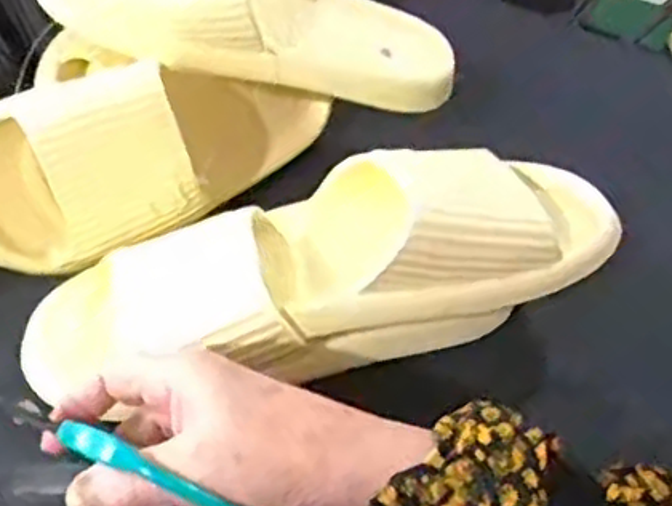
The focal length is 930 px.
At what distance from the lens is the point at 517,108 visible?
2.803 feet

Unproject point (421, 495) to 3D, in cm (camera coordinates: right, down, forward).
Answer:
(3.1, 8.8, 34.6)

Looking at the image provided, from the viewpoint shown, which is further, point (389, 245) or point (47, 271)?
point (47, 271)

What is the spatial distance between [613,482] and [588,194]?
177 millimetres

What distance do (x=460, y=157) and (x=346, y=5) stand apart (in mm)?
171

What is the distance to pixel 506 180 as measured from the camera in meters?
0.478

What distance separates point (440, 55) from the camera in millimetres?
587

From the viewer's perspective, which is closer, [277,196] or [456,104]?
[277,196]

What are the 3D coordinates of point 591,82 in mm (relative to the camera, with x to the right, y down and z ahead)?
(220, -147, 809)

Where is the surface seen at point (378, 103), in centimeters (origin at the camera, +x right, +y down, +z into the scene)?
(2.6, -9.3, 57.8)

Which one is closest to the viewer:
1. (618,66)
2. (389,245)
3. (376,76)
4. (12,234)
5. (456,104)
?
(389,245)

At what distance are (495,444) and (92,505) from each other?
15.2cm

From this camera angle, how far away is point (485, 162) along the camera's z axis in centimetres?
48.8

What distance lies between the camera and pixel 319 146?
62.9 cm

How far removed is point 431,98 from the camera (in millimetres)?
575

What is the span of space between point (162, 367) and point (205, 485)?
5.7cm

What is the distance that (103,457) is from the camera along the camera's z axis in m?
0.350

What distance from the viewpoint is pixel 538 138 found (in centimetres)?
86.3

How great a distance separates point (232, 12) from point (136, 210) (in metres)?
0.122

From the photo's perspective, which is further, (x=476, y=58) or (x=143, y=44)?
(x=476, y=58)

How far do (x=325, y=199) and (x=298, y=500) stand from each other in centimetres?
19.3

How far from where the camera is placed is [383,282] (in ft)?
1.452

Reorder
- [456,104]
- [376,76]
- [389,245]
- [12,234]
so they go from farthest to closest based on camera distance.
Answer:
[456,104], [376,76], [12,234], [389,245]
